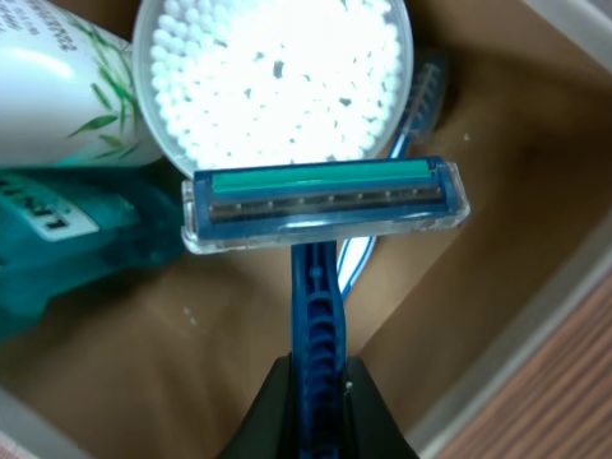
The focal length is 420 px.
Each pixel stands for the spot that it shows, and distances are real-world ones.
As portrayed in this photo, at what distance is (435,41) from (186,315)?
17.5 centimetres

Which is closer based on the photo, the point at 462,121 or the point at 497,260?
the point at 497,260

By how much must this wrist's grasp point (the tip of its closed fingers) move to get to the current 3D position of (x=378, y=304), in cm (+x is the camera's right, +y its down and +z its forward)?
(3.3, 0.4, 11.3)

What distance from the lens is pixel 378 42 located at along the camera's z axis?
11.2 centimetres

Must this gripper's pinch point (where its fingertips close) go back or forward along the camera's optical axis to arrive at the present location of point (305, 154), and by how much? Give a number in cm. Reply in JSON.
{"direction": "forward", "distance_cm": 2.4}

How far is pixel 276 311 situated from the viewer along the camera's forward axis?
21.4 cm

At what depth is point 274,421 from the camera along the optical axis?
0.212 ft

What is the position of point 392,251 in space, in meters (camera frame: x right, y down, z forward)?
(0.043, 0.011, 0.203)

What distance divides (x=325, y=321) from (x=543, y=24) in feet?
0.285

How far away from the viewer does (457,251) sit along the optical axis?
0.193 metres

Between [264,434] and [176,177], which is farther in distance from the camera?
[176,177]

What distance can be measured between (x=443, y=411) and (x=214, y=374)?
0.452ft

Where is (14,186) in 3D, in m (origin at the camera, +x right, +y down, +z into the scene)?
(-0.085, -0.012, 0.123)

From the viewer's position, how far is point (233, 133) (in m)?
0.123

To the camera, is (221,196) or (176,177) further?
(176,177)

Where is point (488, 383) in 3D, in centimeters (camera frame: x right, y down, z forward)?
(4.6, 3.9, 10.3)

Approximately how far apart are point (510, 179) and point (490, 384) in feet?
0.367

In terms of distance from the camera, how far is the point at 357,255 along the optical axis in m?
0.194

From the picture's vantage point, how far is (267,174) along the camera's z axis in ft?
0.240

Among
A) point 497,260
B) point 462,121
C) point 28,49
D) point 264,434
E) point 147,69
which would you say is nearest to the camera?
point 264,434

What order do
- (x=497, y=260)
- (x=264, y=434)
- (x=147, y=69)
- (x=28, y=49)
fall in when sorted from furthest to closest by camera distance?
(x=497, y=260)
(x=147, y=69)
(x=28, y=49)
(x=264, y=434)

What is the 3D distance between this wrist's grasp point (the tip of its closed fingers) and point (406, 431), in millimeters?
45

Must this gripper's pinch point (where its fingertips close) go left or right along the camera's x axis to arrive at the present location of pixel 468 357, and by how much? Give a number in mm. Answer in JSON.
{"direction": "right", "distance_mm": 45}

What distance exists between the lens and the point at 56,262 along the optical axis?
0.388 feet

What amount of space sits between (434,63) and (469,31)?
0.037m

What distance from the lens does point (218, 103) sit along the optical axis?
0.122 meters

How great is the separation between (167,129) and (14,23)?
0.042 m
